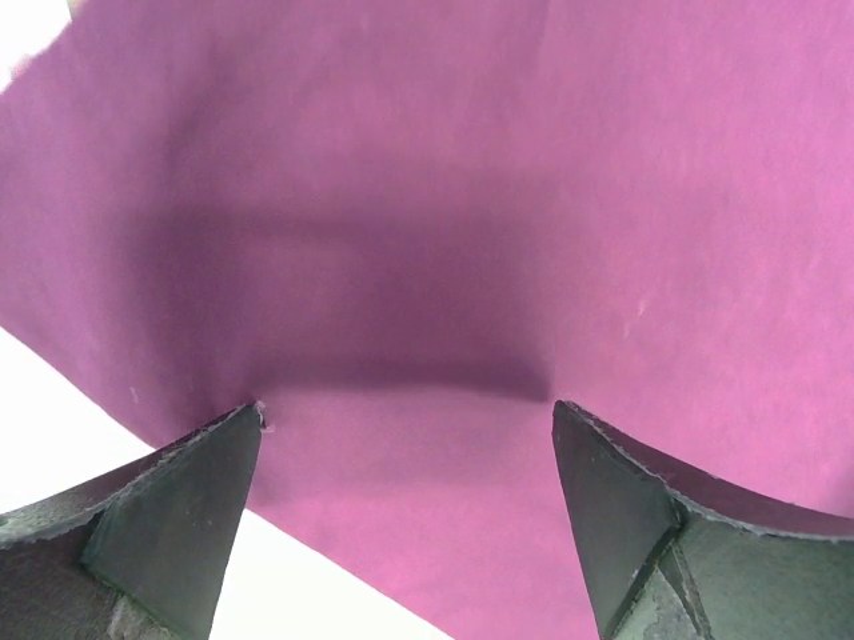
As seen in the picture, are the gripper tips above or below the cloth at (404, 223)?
below
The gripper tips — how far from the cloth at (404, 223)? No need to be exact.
2 inches
